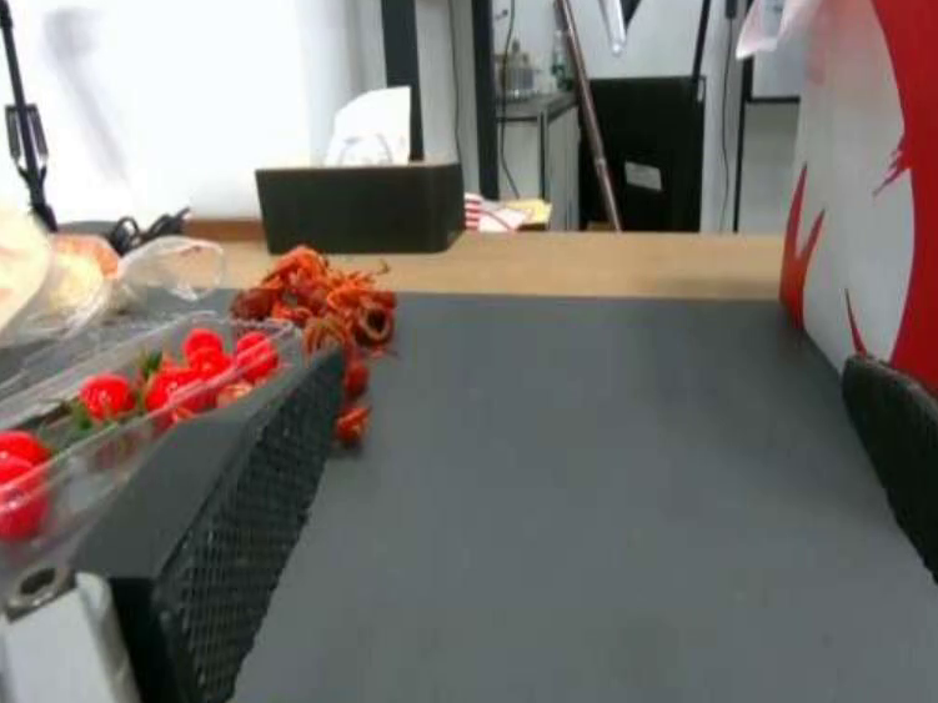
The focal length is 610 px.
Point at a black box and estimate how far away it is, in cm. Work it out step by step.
Position in the image: (331, 209)
Edge pixels: (261, 211), (463, 206)
Size in the image = sqrt((463 - 261)^2 + (211 - 206)^2) = 202 px
Actual size ≈ 24.7 cm
Depth = focal length * actual size / size in the image = 610 * 24.7 / 202 = 74.6 cm
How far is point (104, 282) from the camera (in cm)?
54.7
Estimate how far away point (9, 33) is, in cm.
77.2
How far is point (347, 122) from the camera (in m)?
0.77
